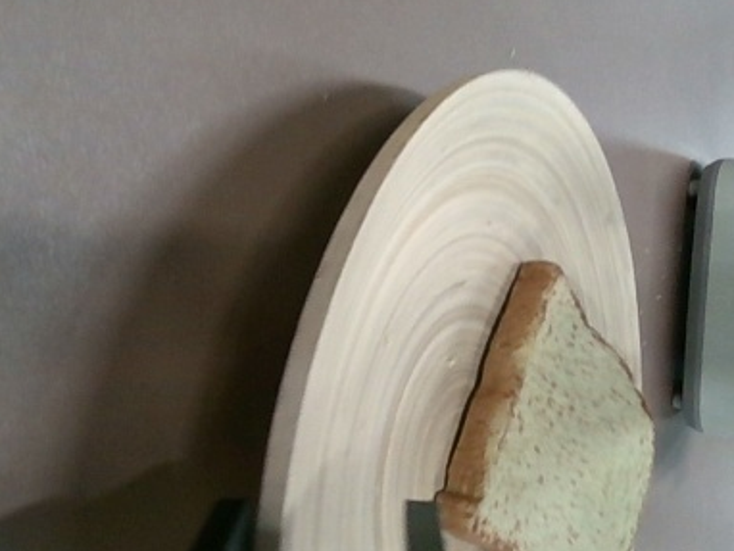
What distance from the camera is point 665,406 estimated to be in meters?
0.626

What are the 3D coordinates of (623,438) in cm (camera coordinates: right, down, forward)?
(12.3, 7.9, 35.5)

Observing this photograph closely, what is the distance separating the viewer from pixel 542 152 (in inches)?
11.47

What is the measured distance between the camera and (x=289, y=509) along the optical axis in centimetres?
16.2

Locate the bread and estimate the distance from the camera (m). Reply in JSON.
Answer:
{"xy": [560, 454], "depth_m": 0.302}

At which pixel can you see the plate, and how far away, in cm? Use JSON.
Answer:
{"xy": [406, 361], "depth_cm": 24.0}

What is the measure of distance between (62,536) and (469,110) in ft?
0.525

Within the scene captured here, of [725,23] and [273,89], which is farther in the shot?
[725,23]

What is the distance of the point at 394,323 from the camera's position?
22.7cm

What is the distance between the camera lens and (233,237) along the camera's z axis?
20.5cm

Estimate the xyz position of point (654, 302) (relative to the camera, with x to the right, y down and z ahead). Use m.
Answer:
(0.225, 0.021, 0.579)

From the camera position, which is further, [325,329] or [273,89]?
[273,89]

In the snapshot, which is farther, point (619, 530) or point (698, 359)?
point (698, 359)

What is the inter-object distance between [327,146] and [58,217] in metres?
0.097

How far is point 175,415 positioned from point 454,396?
116 mm

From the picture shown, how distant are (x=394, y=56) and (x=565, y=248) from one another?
0.410ft

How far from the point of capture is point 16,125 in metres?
0.153

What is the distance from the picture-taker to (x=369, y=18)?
0.828 feet

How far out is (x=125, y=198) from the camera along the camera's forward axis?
0.577 feet
